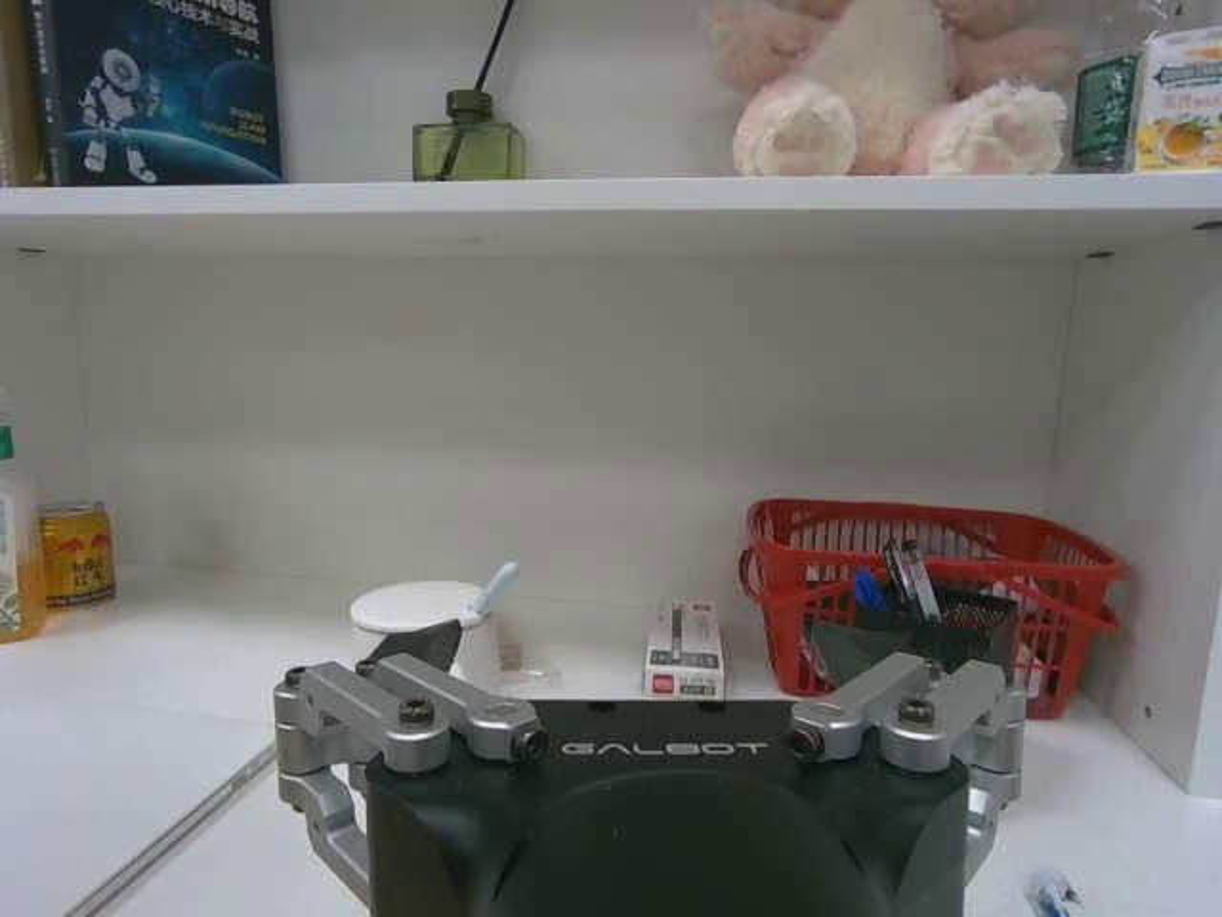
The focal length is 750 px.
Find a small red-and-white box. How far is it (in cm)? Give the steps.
Location: (682, 650)
Endpoints: (646, 652), (722, 652)
Span in the image = 722 - 646 = 76 px
Real span ~ 5.7 cm
Distance = focal length * real span / span in the image = 750 * 5.7 / 76 = 56.2 cm
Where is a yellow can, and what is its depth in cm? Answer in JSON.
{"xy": [77, 553], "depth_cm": 65.6}
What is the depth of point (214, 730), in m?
0.448
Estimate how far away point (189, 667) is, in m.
0.559
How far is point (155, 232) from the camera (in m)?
0.565
